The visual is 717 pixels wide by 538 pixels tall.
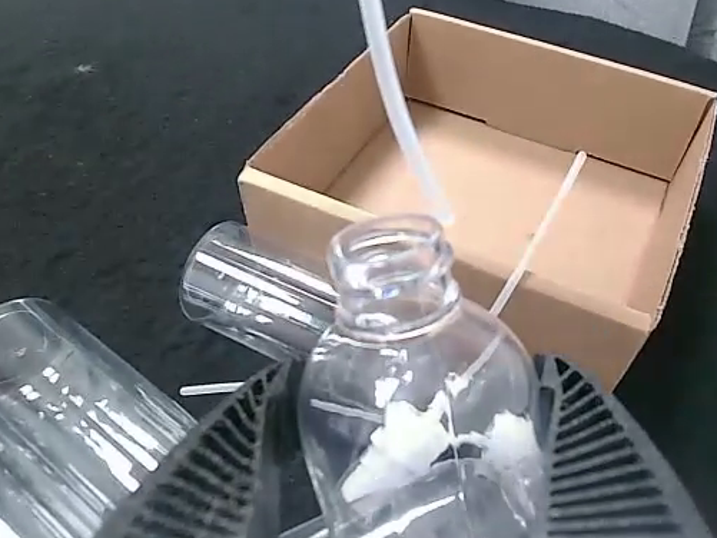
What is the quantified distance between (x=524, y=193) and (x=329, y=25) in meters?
0.194

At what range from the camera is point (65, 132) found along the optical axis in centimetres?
35.3

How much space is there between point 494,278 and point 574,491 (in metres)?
0.135

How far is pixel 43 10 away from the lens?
1.447 ft

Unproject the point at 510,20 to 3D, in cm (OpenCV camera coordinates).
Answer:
(10.2, -16.7, 43.6)

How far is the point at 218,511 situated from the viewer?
0.309ft

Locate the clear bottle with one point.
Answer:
[405, 378]

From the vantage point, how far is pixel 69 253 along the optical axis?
0.964ft

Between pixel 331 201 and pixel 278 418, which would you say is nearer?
pixel 278 418

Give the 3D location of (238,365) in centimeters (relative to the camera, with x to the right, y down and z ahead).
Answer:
(-4.6, 3.7, 25.3)

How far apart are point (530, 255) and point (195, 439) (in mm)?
216

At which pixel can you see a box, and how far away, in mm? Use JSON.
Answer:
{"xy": [541, 178], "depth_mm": 328}

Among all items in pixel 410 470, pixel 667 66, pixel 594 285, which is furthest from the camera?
pixel 667 66

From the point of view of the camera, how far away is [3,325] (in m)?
0.246

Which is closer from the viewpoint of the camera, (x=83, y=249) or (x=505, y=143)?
(x=83, y=249)

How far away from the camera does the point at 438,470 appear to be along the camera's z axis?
108 mm

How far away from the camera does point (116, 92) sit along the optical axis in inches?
14.89

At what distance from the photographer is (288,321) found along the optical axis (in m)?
0.232

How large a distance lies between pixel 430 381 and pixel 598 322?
0.402 feet
